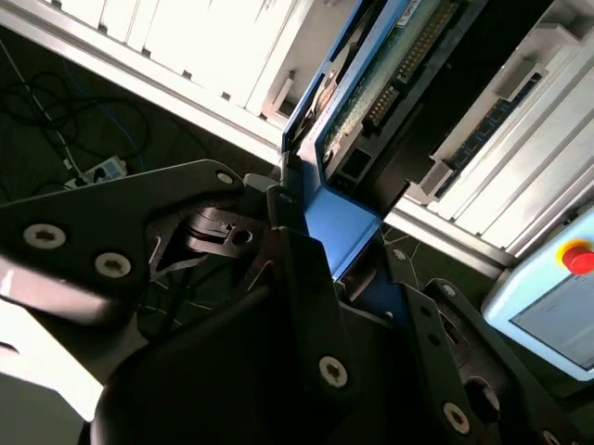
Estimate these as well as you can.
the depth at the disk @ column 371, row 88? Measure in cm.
12.8 centimetres
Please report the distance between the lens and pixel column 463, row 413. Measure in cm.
7.1 centimetres
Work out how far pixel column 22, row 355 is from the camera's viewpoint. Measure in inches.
2.7 inches
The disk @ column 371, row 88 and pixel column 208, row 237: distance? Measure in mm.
76 millimetres
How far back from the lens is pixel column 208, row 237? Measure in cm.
10.5 centimetres
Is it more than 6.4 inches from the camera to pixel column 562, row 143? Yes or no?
yes
